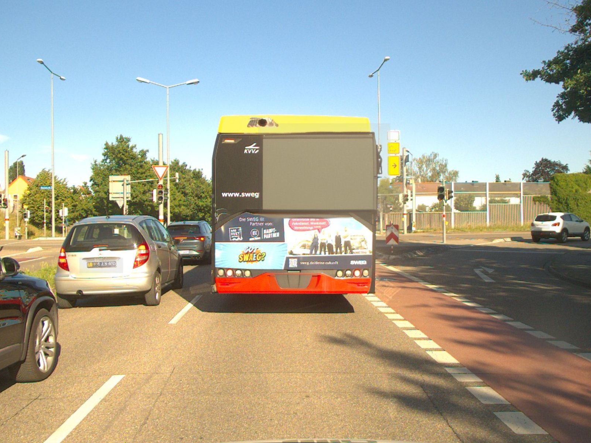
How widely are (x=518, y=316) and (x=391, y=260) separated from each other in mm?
11965

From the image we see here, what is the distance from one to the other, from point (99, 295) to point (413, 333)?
5.54 m

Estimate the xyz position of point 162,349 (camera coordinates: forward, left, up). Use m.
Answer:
(7.06, 1.58, -1.44)

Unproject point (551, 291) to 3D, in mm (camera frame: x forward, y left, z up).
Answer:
(12945, -5566, -1454)

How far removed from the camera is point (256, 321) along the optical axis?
902cm

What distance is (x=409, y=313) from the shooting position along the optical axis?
9.73m

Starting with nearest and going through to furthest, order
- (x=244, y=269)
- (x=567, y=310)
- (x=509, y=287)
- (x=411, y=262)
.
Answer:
(x=244, y=269)
(x=567, y=310)
(x=509, y=287)
(x=411, y=262)

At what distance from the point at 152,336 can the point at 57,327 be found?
179cm

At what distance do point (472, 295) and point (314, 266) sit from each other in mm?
4553

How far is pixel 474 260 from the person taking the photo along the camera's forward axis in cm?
2170

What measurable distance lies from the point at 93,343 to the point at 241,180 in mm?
3108

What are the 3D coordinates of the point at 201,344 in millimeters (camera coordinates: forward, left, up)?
(7364, 1157, -1442)

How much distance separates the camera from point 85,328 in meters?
8.68

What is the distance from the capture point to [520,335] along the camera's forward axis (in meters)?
8.07

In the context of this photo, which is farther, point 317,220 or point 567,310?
point 567,310

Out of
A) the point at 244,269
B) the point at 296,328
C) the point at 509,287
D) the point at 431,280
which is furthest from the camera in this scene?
the point at 431,280

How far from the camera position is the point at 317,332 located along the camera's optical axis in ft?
26.6

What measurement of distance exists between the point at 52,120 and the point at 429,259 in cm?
3308

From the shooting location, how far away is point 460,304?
10.9 m

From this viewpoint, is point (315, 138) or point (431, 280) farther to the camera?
point (431, 280)

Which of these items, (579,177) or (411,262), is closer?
(411,262)

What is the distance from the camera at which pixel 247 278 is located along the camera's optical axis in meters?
9.06

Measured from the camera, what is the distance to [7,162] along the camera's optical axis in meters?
44.0
